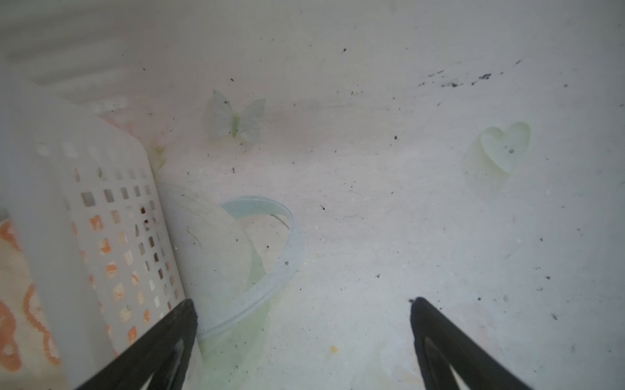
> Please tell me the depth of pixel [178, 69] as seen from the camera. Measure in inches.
Pixel [178, 69] lies at roughly 6.4 inches from the camera.
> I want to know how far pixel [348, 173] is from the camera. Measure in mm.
In camera coordinates, pixel [348, 173] has a depth of 164 millimetres.
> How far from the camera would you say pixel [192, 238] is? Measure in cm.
Looking through the camera, pixel [192, 238] is about 17.6 centimetres away.
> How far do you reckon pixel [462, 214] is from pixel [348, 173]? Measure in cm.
A string stretched from pixel [462, 214] to pixel [348, 173] would measure 9.0 centimetres.
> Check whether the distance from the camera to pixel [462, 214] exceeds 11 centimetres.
Yep.
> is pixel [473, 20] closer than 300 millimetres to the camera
Yep.
